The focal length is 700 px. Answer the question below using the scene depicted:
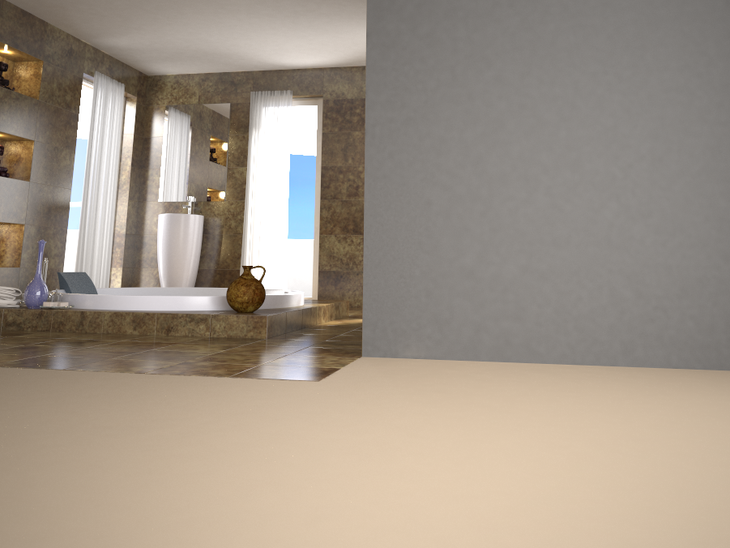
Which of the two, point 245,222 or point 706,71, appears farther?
point 245,222

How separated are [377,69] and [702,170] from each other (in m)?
1.52

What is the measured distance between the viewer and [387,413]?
6.77 feet

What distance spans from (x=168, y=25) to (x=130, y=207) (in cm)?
229

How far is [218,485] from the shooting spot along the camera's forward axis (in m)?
1.40

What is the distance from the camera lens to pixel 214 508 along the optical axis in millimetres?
1270

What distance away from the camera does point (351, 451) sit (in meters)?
1.64

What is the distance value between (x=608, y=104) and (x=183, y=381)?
2.11m

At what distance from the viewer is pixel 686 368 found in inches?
119

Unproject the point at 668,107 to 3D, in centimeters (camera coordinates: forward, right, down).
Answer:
(301, 135, -72)

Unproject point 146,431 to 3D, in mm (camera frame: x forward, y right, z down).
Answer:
(1811, -525, 367)

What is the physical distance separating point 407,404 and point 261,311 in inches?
91.0

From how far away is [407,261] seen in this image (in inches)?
128

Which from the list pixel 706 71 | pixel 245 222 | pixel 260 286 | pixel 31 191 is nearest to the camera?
pixel 706 71

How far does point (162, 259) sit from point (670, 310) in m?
5.34

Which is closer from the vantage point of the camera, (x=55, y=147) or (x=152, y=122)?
(x=55, y=147)

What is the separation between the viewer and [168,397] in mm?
2256

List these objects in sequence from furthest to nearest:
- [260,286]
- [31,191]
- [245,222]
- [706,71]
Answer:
[245,222], [31,191], [260,286], [706,71]

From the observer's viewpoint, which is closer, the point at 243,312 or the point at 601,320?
the point at 601,320

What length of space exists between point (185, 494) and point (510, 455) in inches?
27.0

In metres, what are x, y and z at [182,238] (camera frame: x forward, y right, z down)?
(7.16, -1.84, -0.36)

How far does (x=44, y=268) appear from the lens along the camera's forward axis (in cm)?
456

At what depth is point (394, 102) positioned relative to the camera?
326 centimetres
